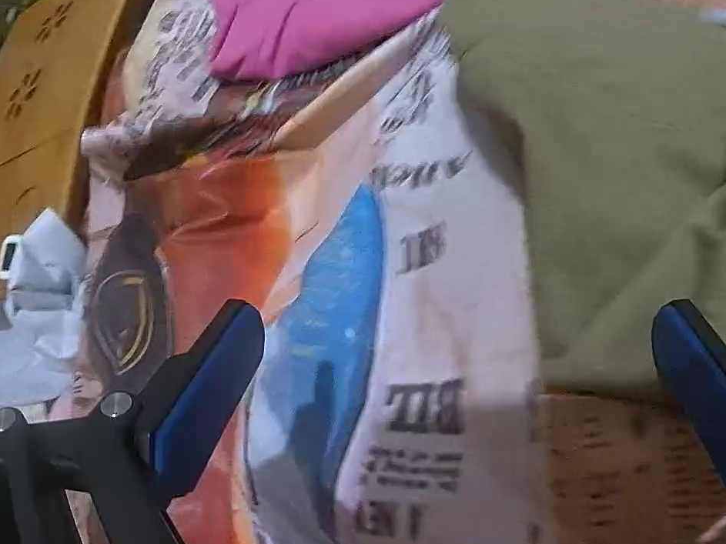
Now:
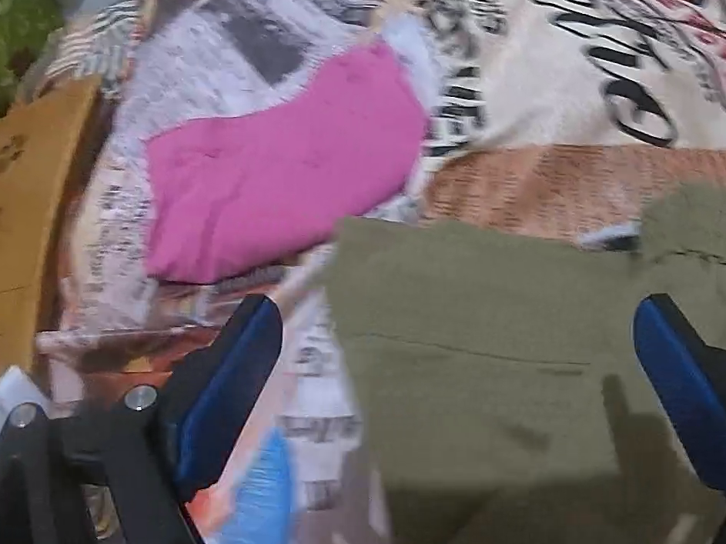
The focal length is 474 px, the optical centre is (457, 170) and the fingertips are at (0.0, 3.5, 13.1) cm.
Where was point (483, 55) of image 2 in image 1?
out of view
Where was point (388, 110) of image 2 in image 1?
out of view
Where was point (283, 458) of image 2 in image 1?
[372, 217]
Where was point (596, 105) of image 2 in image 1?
out of view
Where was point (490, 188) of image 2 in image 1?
out of view
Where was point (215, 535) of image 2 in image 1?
[274, 327]
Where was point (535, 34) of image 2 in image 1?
out of view
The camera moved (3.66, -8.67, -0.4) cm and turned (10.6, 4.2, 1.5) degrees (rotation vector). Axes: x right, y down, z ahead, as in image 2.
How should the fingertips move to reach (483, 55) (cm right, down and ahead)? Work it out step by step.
Match in image 1: out of view, so can't triangulate
Estimated depth: about 34.3 cm
Right of the camera: about 1.9 cm
Down from the camera: about -8.5 cm
Offset = (right, down, depth) - fingertips = (1.9, -8.5, 34.3) - (0.0, 3.5, 13.1) = (1.9, -12.0, 21.2) cm
If I closed now, would that point be between the fingertips? no
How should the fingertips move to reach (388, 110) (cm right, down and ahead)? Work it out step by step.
Match in image 1: out of view, so can't triangulate
Estimated depth: about 35.7 cm
Right of the camera = (x - centre x) * depth / focal length = (388 - 457) * 35.7 / 474 = -5.2 cm
Down from the camera = (y - centre y) * depth / focal length = (110 - 170) * 35.7 / 474 = -4.5 cm
Offset = (right, down, depth) - fingertips = (-5.2, -4.5, 35.7) - (0.0, 3.5, 13.1) = (-5.2, -8.0, 22.6) cm
If I closed now, would that point be between the fingertips? no
